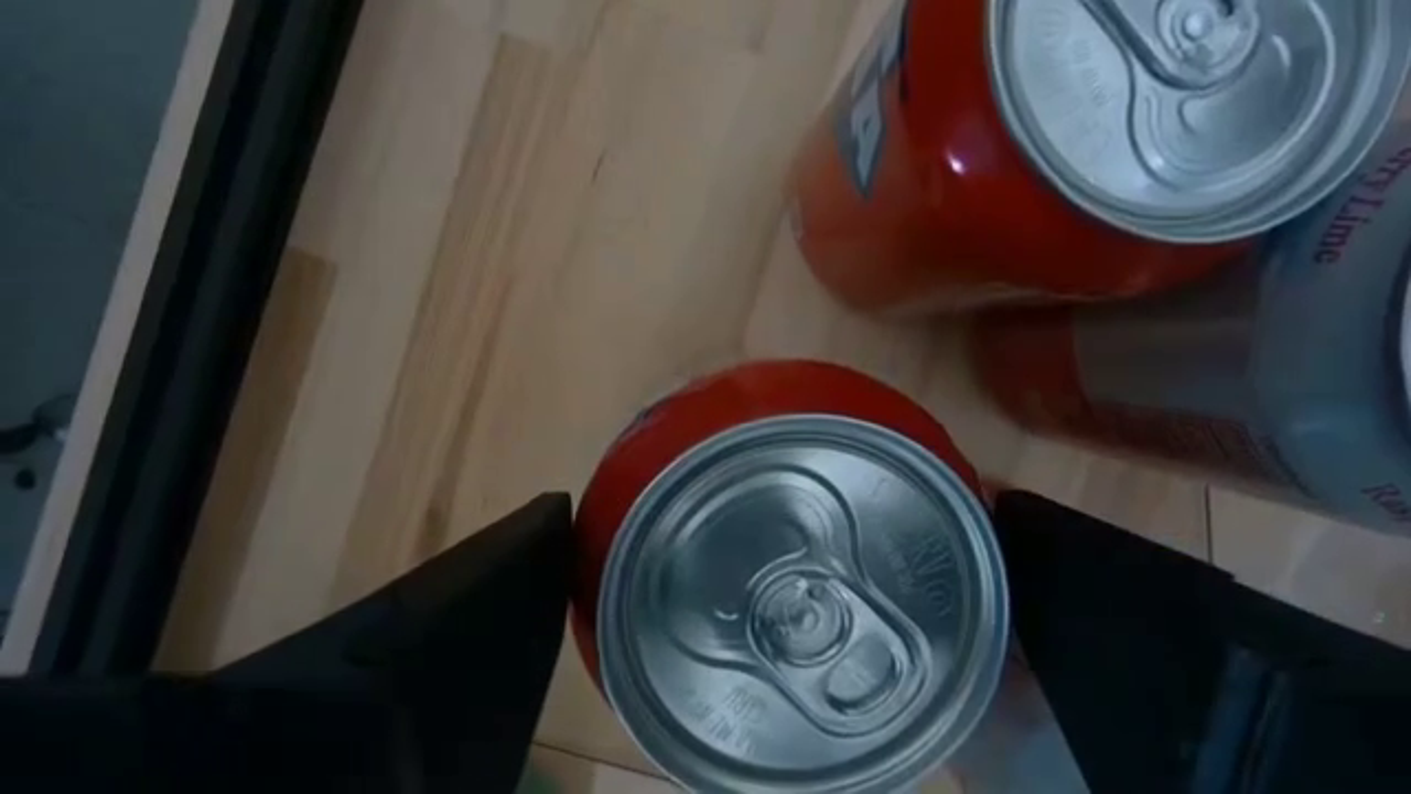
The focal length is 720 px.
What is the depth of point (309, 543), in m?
0.201
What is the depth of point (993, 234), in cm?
9.5
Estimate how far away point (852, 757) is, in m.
0.087
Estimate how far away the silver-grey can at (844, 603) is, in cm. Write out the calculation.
Physical size ≈ 4.9 cm
Edge pixels: (598, 603), (1006, 603)
Apparent size = 1006 - 598 = 408 px
Distance from the camera = focal length × physical size / apparent size = 720 × 4.9 / 408 = 8.6 cm
